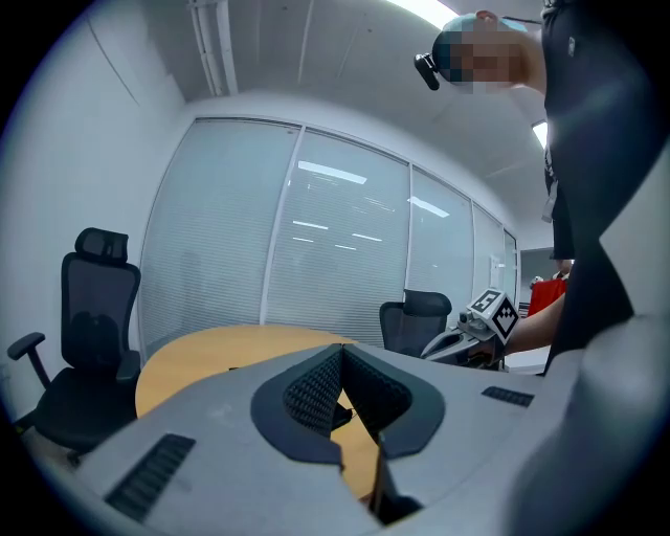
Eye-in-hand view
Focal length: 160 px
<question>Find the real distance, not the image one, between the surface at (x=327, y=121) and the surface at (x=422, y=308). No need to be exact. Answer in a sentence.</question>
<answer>A string stretched from the surface at (x=327, y=121) to the surface at (x=422, y=308) would measure 173 cm.</answer>
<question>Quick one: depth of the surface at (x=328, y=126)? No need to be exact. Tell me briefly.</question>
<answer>The surface at (x=328, y=126) is at a depth of 116 cm.</answer>
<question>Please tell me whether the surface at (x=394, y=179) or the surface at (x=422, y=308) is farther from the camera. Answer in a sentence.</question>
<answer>Of the surface at (x=394, y=179) and the surface at (x=422, y=308), the more distant from the viewpoint is the surface at (x=394, y=179).</answer>
